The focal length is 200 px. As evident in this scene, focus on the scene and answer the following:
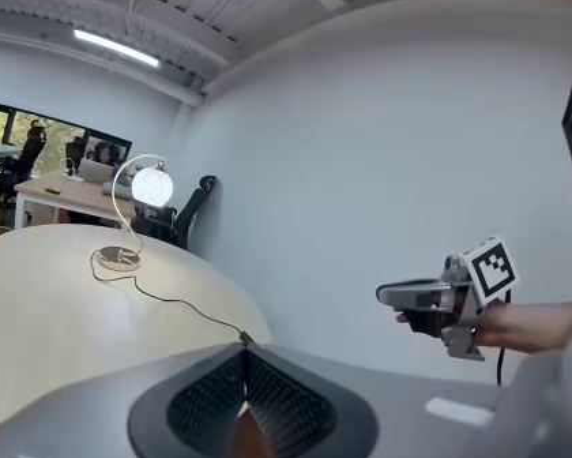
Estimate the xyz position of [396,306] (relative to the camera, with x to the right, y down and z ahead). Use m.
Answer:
(0.163, 0.106, 0.278)

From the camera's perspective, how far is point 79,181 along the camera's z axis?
116.5cm

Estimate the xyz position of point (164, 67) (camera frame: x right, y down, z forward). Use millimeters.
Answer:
(-1998, -3001, 2785)

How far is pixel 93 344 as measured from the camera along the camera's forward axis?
0.25 m

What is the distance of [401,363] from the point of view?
677 millimetres

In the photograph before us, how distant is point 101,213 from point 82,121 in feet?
10.89

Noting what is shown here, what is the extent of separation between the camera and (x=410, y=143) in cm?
87.3

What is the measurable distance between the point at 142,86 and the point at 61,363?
4.49 metres

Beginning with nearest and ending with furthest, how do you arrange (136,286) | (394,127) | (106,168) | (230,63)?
1. (136,286)
2. (394,127)
3. (106,168)
4. (230,63)

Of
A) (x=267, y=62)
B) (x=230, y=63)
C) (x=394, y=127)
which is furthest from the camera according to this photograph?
(x=230, y=63)

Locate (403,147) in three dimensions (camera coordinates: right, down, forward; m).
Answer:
(0.543, -0.367, 0.893)

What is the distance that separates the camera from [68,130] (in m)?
2.24

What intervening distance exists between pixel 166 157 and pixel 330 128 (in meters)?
3.25

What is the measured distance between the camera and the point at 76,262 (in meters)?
0.42

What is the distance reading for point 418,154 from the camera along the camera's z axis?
2.762 feet

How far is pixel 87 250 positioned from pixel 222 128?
6.700ft

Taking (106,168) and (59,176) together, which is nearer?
(59,176)

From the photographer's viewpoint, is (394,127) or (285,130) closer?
(394,127)

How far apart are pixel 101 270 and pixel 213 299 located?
39.5 centimetres

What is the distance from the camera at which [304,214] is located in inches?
45.97

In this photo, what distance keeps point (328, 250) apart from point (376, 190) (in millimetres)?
354

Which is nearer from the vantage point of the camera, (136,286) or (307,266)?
(136,286)

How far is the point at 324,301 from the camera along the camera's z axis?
0.95 metres
